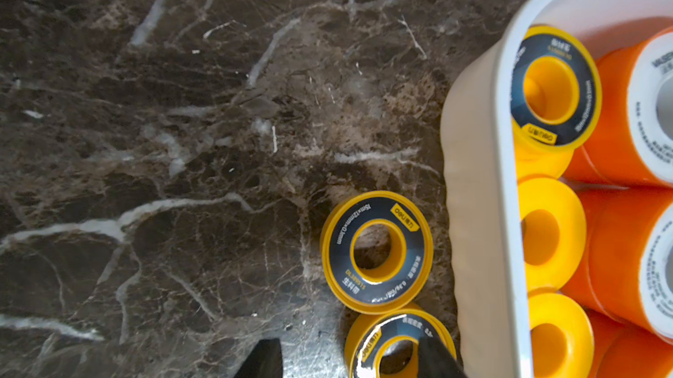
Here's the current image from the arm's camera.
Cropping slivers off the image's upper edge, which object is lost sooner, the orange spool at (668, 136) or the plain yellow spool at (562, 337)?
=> the orange spool
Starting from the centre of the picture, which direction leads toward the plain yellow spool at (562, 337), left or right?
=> right
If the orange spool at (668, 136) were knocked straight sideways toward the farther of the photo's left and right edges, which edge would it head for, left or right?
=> left
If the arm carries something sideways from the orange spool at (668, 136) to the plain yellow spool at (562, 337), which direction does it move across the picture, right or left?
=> left
